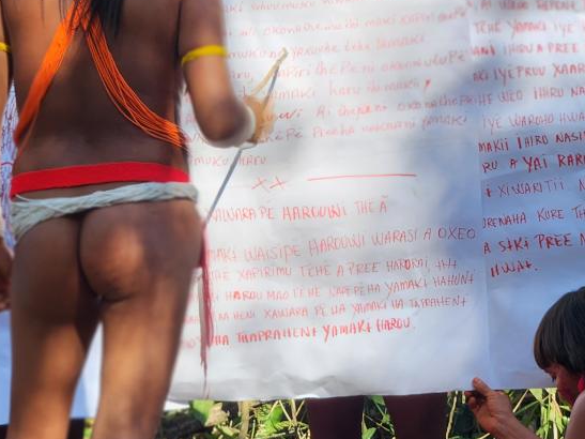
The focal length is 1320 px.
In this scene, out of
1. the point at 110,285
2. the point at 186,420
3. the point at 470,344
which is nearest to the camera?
the point at 110,285

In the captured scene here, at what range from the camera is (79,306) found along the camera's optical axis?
2.69 metres

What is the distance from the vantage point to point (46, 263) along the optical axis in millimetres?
2674

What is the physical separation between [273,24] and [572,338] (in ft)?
3.74

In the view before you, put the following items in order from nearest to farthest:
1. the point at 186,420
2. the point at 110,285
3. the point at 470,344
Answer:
the point at 110,285 → the point at 470,344 → the point at 186,420

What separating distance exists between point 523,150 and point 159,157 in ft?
3.73

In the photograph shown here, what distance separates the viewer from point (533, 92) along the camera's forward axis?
3458 mm

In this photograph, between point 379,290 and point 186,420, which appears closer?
point 379,290

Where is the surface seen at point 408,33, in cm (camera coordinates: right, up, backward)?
(30, 49, -346)

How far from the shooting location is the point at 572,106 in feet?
11.4

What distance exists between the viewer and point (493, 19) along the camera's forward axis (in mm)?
3465

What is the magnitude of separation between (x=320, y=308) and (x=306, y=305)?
0.04m

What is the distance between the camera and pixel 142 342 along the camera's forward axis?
8.78 feet

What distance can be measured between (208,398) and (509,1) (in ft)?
4.30

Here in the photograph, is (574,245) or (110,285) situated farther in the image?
(574,245)

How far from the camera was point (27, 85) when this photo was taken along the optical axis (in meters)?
2.76

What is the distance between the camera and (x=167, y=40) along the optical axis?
108 inches

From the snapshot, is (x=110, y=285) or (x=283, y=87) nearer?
(x=110, y=285)

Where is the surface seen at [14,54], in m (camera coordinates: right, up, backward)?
(-0.59, 0.35, -2.78)

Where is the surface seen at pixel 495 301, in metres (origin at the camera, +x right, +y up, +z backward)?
(0.52, -0.21, -3.40)

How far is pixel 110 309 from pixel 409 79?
1.15 metres

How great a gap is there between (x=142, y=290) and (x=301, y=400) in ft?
5.74

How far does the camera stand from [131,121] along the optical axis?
2701mm
